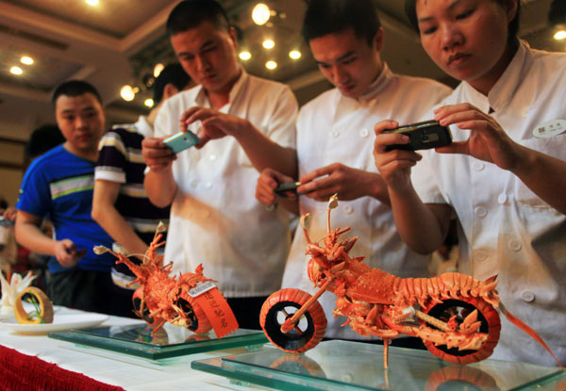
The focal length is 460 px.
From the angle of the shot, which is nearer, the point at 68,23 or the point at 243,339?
the point at 243,339

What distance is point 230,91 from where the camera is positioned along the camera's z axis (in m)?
1.76

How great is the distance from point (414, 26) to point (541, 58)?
0.34 metres

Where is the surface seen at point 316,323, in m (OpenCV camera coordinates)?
(0.06, 0.23, 0.84)

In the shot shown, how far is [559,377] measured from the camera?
698mm

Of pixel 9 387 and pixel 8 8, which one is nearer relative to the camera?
pixel 9 387

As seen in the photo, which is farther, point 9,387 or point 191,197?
point 191,197

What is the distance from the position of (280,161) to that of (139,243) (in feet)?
2.33

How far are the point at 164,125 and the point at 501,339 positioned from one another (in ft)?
4.48

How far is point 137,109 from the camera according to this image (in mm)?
2361

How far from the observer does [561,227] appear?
101 centimetres

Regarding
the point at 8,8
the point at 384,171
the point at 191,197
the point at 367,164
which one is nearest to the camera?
the point at 384,171

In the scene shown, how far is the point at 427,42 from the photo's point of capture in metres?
1.11

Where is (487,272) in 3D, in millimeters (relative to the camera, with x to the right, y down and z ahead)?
(488, 185, 1098)

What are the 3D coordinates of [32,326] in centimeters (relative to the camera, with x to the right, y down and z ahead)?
(-64, 34, 118)

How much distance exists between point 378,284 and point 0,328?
111cm

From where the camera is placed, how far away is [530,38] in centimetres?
111

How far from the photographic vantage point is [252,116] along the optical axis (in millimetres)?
1723

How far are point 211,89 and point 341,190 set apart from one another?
79 centimetres

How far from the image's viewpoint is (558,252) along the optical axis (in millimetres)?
1011

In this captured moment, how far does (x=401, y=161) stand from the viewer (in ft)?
3.28

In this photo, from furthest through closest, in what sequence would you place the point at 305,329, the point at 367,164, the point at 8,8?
the point at 8,8, the point at 367,164, the point at 305,329

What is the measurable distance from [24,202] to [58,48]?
83 cm
